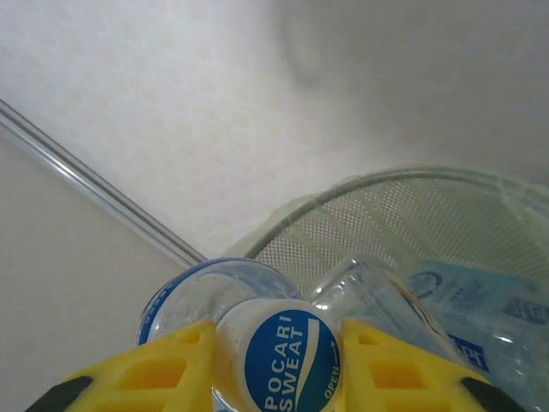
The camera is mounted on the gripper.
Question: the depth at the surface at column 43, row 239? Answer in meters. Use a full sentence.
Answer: Along the camera's viewing axis, the surface at column 43, row 239 is 0.649 meters out.

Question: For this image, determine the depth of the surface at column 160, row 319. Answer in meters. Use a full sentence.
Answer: The surface at column 160, row 319 sits 0.114 meters from the camera.

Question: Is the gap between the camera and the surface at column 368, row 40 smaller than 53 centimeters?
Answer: yep

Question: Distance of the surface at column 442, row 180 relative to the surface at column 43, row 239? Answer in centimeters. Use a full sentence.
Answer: The distance separating the surface at column 43, row 239 and the surface at column 442, row 180 is roughly 69.8 centimeters.

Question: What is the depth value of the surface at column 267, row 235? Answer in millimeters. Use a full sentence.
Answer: The range from the camera to the surface at column 267, row 235 is 296 millimeters.

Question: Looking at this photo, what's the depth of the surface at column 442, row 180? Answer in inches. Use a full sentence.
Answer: The camera is separated from the surface at column 442, row 180 by 8.5 inches.

